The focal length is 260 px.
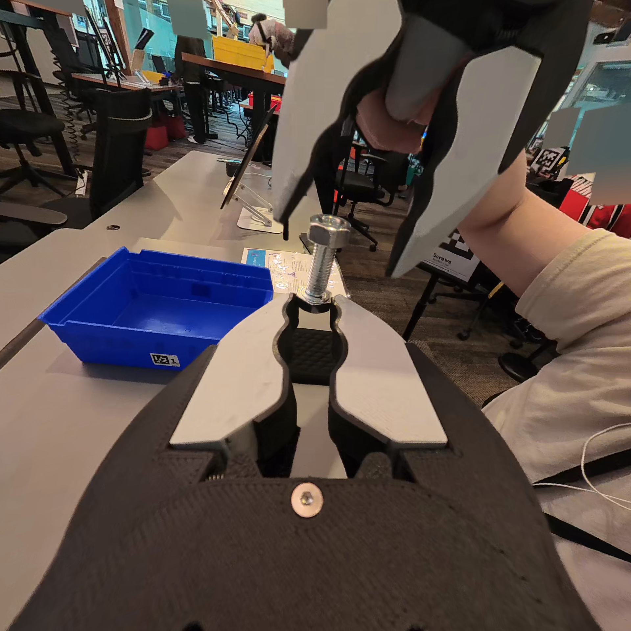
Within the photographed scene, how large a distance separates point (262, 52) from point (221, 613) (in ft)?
6.926

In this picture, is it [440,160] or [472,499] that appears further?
[440,160]

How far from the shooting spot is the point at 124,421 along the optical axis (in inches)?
14.41

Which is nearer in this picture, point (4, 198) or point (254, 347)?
point (254, 347)

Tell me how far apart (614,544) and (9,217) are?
1.468 m

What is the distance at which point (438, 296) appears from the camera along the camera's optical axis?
2174mm

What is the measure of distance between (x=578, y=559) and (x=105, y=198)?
57.93 inches

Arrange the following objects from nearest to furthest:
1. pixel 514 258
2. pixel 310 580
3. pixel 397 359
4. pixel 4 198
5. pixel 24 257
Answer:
pixel 310 580 → pixel 397 359 → pixel 514 258 → pixel 24 257 → pixel 4 198

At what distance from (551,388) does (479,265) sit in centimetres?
52.9

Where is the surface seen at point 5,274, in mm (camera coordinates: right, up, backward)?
(-627, 83, -535)

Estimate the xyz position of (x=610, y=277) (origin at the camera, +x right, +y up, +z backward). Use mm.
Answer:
(305, 40, -274)

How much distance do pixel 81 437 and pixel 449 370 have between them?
164.6 cm

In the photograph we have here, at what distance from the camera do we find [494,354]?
5.724 feet

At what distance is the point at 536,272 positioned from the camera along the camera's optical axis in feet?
1.067

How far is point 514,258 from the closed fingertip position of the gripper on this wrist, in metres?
0.327

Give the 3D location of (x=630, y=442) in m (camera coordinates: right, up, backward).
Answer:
(0.305, -0.123, -0.256)

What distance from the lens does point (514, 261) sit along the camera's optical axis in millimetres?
340

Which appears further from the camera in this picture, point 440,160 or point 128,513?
point 440,160

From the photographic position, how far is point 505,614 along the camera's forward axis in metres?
0.038

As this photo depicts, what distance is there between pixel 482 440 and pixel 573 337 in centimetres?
36.4

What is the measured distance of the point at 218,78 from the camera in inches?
64.32

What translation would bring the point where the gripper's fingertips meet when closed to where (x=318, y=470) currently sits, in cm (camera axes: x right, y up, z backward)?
(0.4, -22.4, -22.2)

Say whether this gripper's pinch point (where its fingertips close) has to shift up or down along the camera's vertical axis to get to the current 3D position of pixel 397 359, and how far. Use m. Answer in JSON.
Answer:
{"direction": "down", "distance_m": 0.024}

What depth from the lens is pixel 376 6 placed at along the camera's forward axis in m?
0.093

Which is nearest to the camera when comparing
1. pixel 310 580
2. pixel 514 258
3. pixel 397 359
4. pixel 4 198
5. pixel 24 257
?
pixel 310 580

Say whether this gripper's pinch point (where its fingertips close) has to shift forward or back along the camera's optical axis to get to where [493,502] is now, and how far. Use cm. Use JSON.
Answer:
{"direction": "back", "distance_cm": 9.1}

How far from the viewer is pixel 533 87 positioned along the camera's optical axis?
9.7 cm
